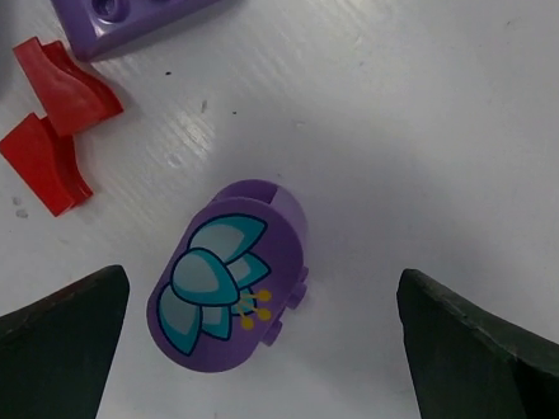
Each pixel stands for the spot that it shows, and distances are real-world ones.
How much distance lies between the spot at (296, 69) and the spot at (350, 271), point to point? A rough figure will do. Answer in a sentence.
That's roughly 0.07 m.
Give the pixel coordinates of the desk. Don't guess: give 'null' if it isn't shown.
(471, 106)
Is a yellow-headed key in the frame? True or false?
false
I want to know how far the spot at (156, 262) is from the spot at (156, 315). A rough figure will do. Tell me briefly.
Roughly 0.03 m.
